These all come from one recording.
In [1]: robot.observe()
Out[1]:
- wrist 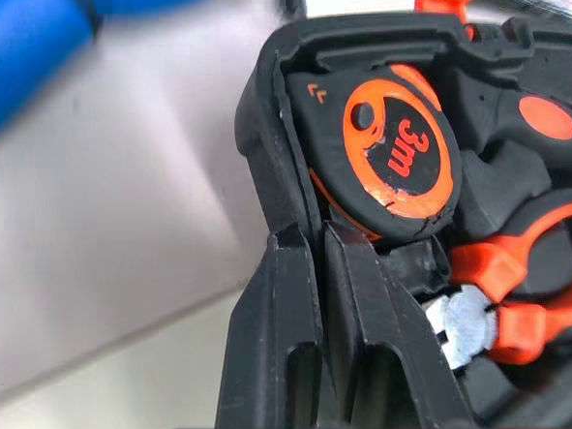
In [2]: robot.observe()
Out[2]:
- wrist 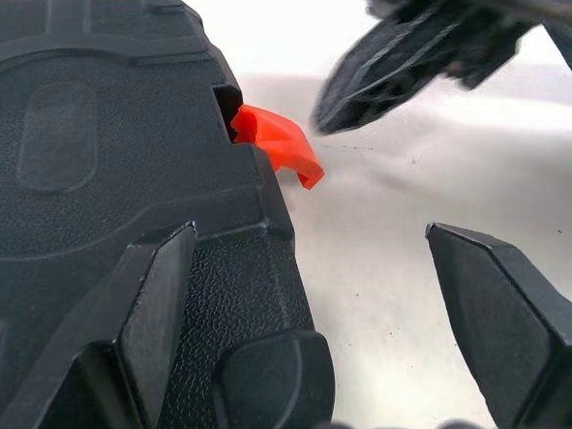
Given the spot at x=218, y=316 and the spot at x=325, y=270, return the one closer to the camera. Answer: spot at x=218, y=316
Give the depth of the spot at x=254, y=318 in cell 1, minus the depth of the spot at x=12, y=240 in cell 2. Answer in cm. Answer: -4.1
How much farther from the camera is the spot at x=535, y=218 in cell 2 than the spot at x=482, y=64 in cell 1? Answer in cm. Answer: 5.8
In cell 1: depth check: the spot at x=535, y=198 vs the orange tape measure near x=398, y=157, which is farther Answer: spot at x=535, y=198
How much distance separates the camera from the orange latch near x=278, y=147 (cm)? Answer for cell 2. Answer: 15.5
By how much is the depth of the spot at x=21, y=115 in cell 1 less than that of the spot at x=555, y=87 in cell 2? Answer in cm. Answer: 14.4
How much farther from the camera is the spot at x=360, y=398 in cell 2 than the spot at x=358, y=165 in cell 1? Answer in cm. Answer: 2.6
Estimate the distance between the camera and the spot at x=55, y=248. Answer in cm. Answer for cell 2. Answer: 10.4
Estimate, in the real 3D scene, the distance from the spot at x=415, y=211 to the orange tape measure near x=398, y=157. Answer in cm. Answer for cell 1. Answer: 1.7
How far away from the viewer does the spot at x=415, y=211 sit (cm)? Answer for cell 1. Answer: 11.0
